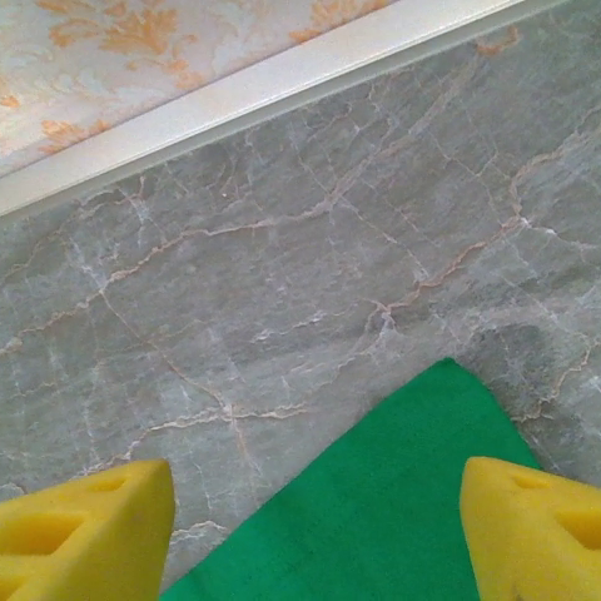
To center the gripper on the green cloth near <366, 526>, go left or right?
I'd say right.
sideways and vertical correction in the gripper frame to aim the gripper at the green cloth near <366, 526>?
You'd move 16 millimeters right and 64 millimeters down.
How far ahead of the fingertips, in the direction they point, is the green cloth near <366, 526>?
Close to 41 millimeters.
